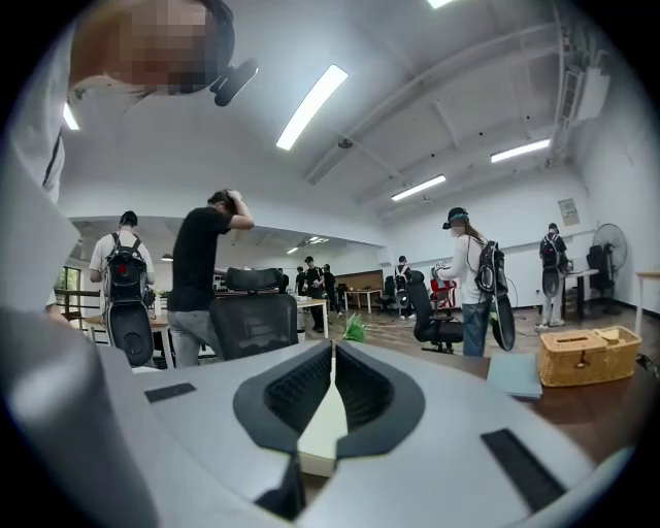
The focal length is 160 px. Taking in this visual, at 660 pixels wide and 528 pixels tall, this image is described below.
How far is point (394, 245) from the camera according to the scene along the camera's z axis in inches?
183.97

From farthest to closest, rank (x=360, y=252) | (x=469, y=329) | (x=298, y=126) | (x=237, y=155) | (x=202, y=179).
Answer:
(x=360, y=252) → (x=237, y=155) → (x=202, y=179) → (x=298, y=126) → (x=469, y=329)

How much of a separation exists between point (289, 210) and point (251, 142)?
1502mm

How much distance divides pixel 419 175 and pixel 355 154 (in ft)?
4.843

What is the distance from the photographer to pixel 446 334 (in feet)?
4.306

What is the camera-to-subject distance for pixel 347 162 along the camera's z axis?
2.895m

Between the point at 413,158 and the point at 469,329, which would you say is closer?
the point at 469,329

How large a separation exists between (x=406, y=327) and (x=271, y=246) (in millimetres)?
4648

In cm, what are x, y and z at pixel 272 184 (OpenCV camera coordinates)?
(-122.2, -161.4, 280.3)

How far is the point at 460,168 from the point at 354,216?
2.844 metres

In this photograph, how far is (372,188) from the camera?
3757 millimetres

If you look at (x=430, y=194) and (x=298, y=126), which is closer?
(x=298, y=126)

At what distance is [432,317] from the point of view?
1.350 meters

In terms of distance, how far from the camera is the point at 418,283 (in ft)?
5.867

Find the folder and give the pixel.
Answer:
(325, 424)

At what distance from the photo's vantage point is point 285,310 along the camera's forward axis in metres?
0.942

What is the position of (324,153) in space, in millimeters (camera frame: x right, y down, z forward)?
(-183, -2179, 2661)

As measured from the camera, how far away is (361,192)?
12.902ft
